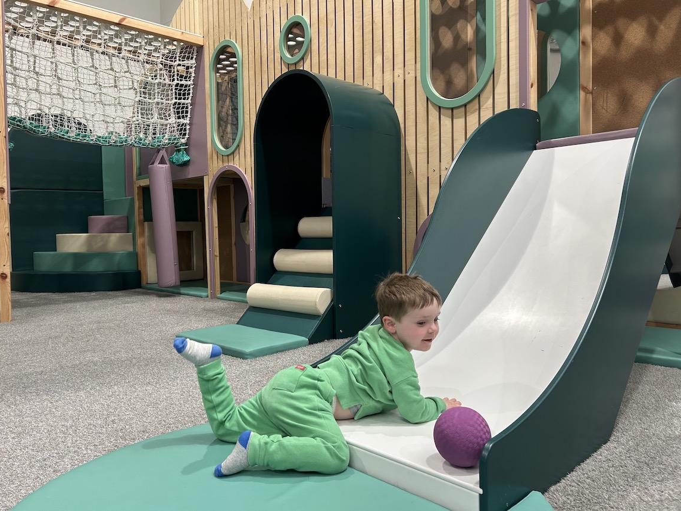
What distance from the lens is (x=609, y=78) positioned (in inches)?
167

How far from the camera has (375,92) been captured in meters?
3.86

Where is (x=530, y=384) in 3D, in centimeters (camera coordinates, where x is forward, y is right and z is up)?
(183, 63, -43)

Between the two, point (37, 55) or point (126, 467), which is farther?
point (37, 55)

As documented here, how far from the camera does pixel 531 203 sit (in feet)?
8.91

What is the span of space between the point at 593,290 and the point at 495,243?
62 centimetres

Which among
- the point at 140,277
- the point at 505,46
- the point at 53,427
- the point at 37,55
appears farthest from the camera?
the point at 140,277

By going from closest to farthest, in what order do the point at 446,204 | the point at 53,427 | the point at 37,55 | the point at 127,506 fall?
the point at 127,506, the point at 53,427, the point at 446,204, the point at 37,55

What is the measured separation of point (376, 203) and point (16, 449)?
2.46 m

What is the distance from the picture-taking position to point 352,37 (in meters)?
4.35

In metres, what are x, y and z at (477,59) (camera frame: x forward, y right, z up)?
(3.86, 0.95, 1.37)

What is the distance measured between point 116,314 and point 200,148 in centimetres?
208

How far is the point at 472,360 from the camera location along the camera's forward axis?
2.06m

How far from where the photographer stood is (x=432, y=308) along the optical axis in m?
1.56

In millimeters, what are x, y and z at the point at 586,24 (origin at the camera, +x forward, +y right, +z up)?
(3951, 1752, 1646)

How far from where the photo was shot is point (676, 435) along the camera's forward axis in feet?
5.86

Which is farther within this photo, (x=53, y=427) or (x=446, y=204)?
(x=446, y=204)

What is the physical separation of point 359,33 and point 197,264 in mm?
4392

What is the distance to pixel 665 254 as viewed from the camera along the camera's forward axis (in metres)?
2.03

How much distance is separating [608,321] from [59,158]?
7.56 metres

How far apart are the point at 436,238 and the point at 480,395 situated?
2.81 feet

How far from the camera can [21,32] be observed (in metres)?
4.92

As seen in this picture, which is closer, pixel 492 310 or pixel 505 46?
pixel 492 310
